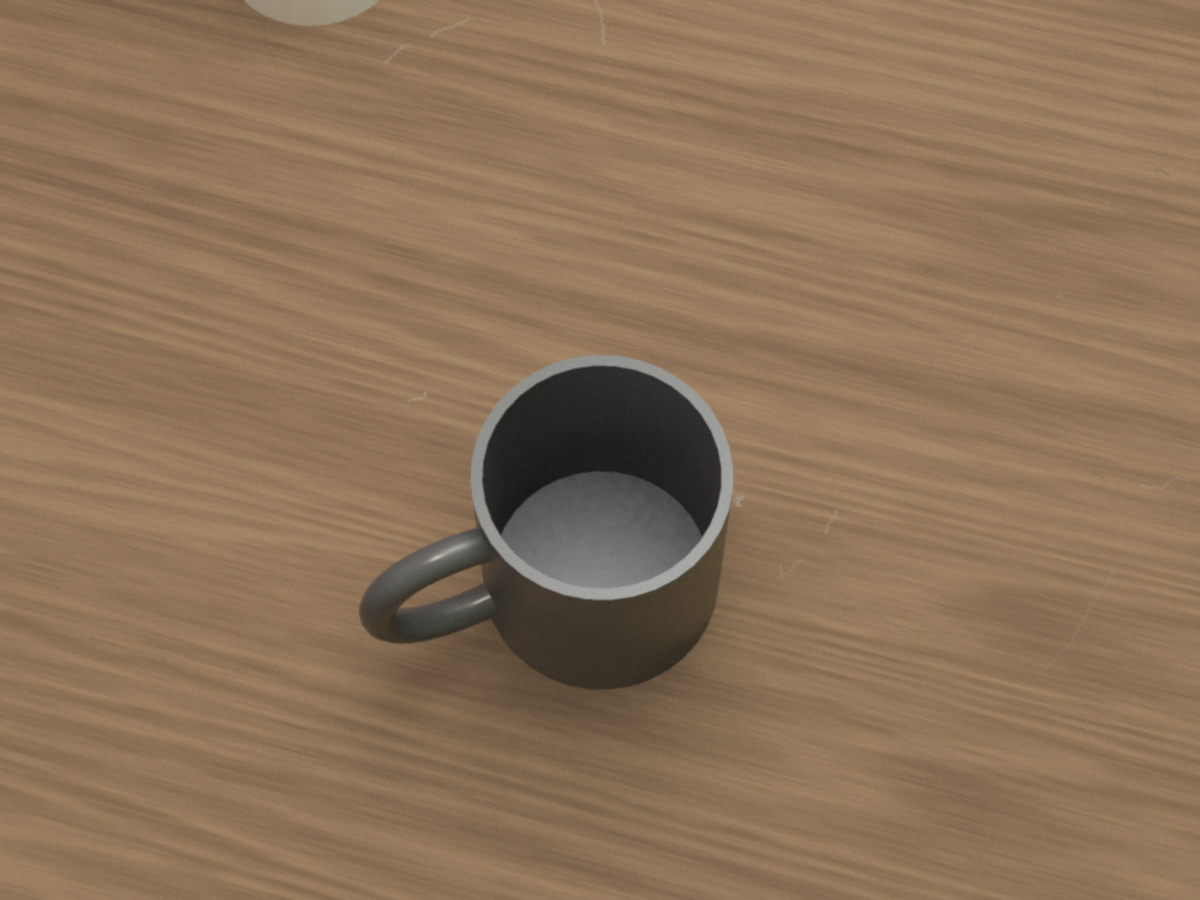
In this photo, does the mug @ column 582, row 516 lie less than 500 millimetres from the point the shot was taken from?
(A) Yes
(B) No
B

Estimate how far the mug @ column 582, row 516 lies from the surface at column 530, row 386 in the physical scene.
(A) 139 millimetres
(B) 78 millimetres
B

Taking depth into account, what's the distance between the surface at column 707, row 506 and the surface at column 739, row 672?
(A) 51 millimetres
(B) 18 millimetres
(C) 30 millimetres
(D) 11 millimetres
A

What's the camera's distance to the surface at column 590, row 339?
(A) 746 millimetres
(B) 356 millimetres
A

